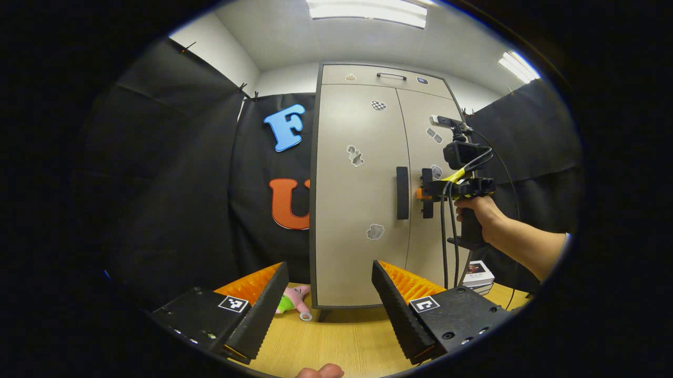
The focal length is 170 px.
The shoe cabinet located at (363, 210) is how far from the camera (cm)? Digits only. 42.4
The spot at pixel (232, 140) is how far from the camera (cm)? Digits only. 79.2
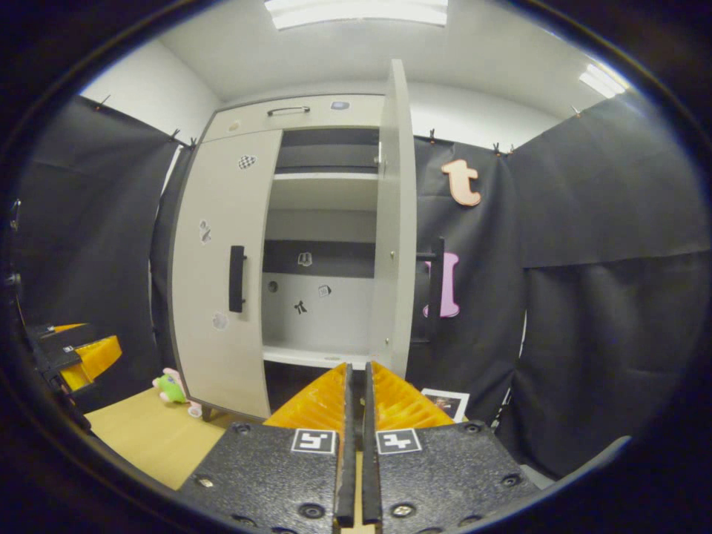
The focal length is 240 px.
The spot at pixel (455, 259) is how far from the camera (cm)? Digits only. 96.4
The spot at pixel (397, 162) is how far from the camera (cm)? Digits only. 21.7
